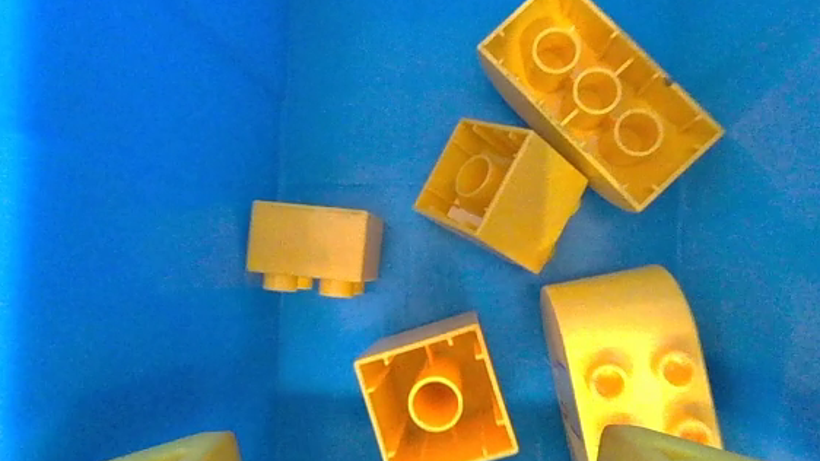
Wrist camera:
Q: Which of the yellow-orange lego near <501, 188> or the small yellow lego near <302, 244> would come nearer the other if slid leftward in the camera's view?
A: the small yellow lego
B: the yellow-orange lego
A: B
Q: With left and right reversed by mistake, which of the small yellow lego near <302, 244> or the yellow-orange lego near <501, 188> would be picked as 'the one on the left'?
A: the small yellow lego
B: the yellow-orange lego
A: B
